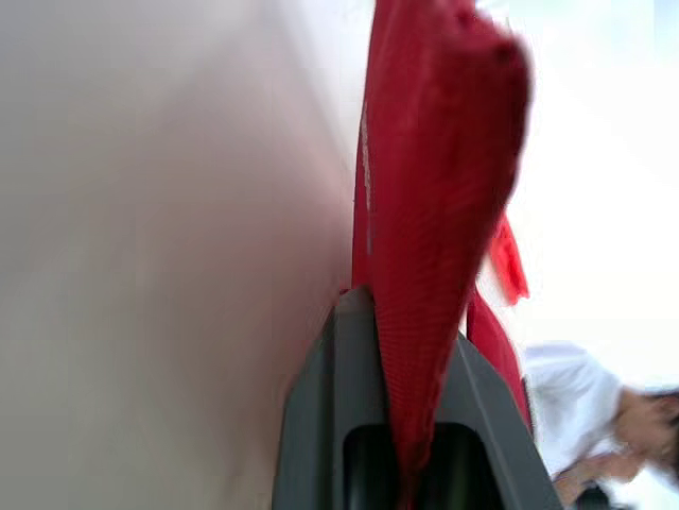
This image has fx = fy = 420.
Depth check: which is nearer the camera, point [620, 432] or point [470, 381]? Point [470, 381]
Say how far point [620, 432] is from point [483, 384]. About 112.6 centimetres
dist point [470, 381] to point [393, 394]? About 1.3 centimetres
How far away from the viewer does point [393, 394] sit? About 5.9 centimetres
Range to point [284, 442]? About 5.9 centimetres
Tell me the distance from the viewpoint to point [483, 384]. About 6.5 centimetres
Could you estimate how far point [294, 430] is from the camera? About 5.9 centimetres
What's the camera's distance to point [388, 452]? About 5.7 centimetres
